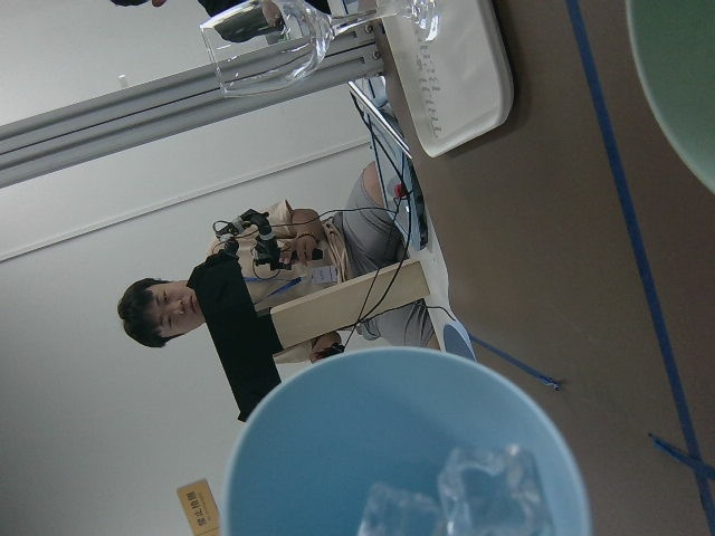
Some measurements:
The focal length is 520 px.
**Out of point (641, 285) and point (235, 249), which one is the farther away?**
Looks like point (235, 249).

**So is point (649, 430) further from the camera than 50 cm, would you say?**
No

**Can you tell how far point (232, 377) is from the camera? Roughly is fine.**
Its depth is about 126 cm.

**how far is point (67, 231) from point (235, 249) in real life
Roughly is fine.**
It's about 158 cm.

